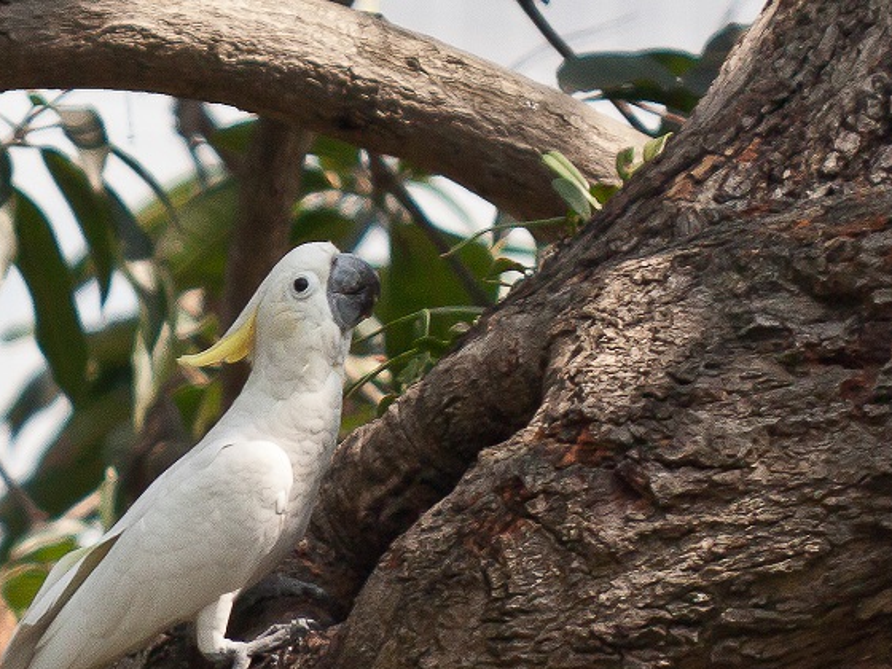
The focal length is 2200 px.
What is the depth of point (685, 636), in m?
0.903
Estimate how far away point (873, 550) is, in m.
0.888
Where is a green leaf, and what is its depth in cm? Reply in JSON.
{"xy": [51, 298], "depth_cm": 156.1}
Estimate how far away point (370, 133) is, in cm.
132.4
